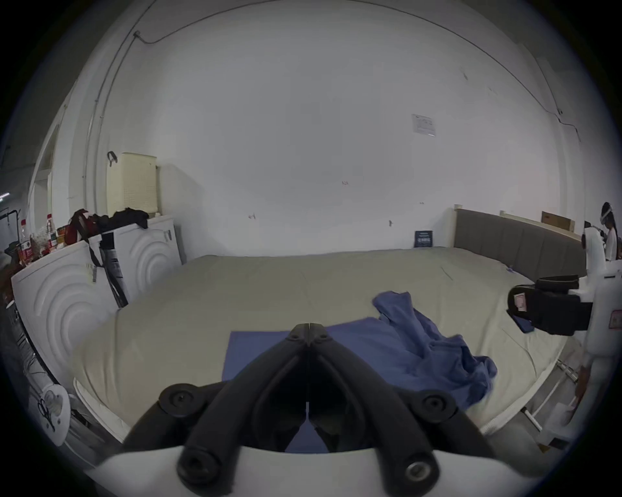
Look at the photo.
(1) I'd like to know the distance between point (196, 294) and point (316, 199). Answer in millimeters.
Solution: 909 mm
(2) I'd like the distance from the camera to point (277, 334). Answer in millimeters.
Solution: 476 mm
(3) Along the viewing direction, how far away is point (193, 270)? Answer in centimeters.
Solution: 91.3 cm
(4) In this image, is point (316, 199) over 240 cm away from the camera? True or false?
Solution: false
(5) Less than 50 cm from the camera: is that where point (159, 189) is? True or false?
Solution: false
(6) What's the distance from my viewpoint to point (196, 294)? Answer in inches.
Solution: 26.3 in
